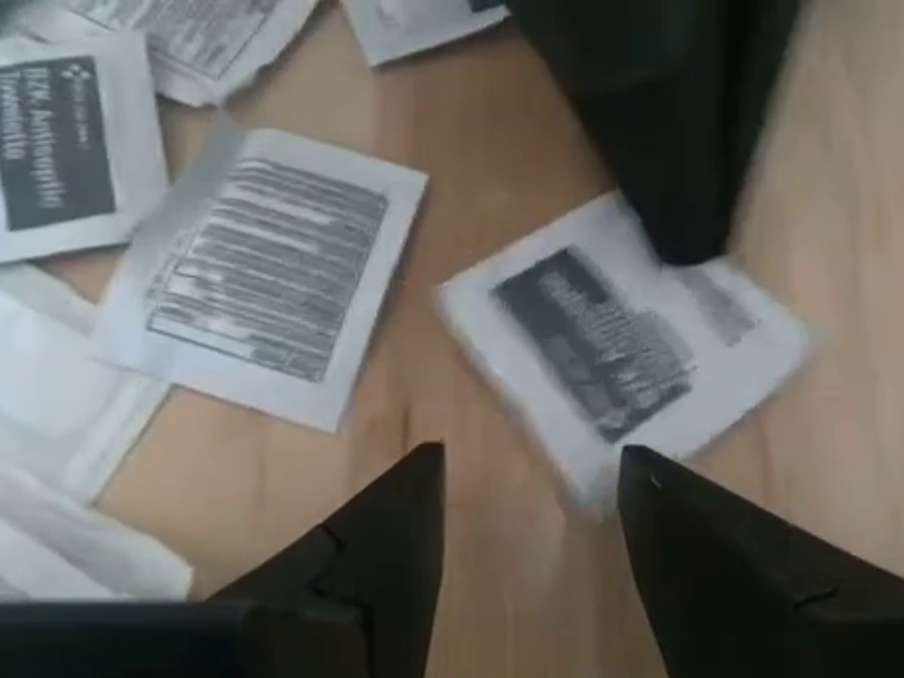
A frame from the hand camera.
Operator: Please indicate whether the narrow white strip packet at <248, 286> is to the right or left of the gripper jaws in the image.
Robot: left
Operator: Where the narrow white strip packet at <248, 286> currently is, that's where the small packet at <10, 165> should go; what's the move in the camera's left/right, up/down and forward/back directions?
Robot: right by 4.9 centimetres, then down by 2.4 centimetres, then back by 0.6 centimetres
